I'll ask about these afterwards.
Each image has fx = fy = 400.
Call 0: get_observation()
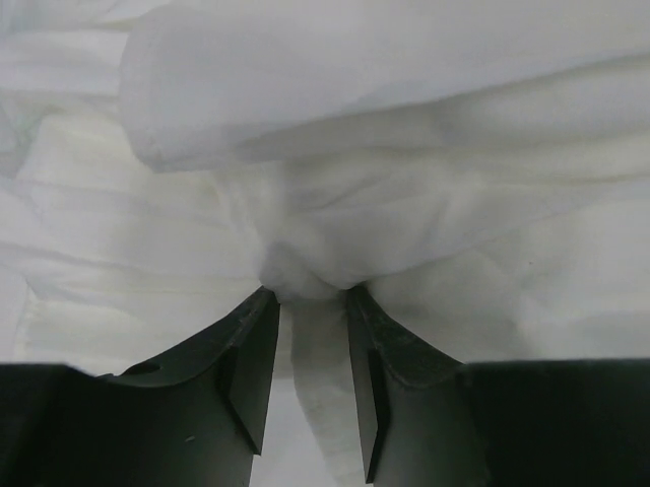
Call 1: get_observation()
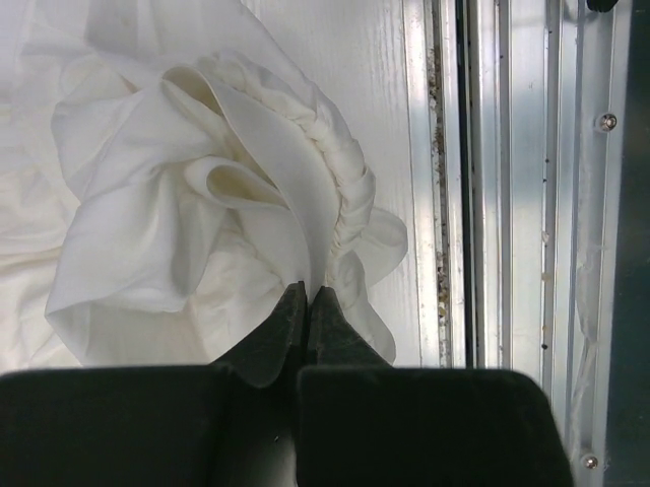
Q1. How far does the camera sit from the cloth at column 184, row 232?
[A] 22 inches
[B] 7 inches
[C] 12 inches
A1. B

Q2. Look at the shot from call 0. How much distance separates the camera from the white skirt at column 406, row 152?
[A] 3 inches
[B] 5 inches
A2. B

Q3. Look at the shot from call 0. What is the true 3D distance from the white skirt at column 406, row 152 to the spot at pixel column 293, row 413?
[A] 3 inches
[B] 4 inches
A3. B

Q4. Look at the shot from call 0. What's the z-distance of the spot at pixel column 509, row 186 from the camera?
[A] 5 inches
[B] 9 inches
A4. A

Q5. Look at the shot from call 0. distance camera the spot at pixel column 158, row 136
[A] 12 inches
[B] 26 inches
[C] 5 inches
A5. C

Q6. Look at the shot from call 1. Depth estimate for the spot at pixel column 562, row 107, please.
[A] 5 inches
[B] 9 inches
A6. B

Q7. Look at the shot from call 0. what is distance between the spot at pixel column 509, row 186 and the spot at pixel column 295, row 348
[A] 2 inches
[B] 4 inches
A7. B

